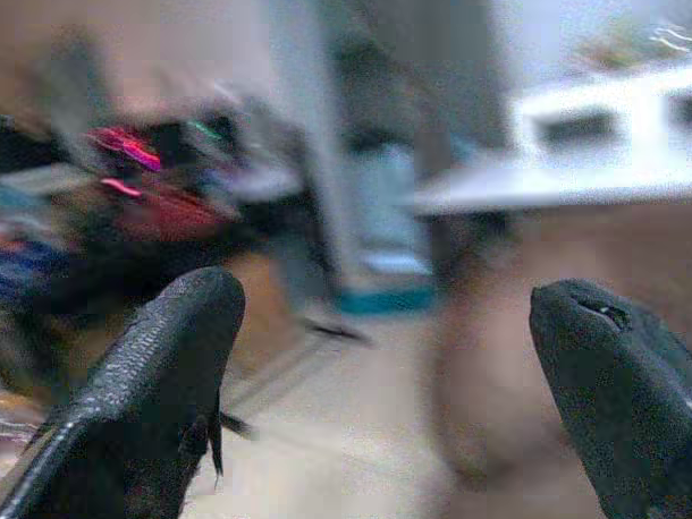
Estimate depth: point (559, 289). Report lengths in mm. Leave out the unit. 91
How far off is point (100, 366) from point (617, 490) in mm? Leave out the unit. 81
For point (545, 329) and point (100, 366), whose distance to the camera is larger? point (545, 329)
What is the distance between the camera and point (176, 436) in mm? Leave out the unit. 68
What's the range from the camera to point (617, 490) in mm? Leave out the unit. 73
